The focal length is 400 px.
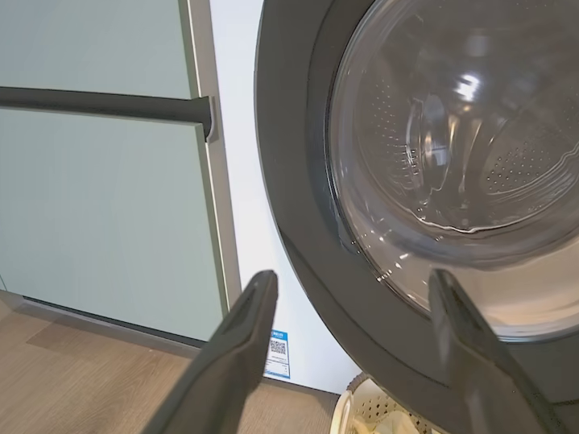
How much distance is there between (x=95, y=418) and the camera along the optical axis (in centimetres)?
73.0

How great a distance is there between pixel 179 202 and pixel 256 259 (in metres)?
0.133

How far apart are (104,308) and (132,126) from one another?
405 mm

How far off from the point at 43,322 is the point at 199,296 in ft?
1.756

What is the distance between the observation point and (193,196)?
1.856 feet

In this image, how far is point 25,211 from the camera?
2.409 feet

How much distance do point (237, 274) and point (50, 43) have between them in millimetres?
384

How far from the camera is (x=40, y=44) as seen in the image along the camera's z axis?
1.777ft

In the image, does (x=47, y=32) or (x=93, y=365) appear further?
(x=93, y=365)

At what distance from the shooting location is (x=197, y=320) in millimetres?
702

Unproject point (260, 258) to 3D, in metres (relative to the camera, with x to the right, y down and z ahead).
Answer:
(-0.039, 0.059, 0.573)

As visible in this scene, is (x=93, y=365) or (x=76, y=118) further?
(x=93, y=365)

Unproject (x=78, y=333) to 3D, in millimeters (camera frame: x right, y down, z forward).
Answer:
(-457, 256, 933)

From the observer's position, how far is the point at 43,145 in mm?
636

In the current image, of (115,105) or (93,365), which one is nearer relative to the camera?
(115,105)

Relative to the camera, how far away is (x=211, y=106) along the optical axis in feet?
1.631

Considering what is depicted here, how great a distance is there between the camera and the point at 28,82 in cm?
58.2

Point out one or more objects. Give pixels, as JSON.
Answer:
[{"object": "door glass", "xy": [509, 142]}]
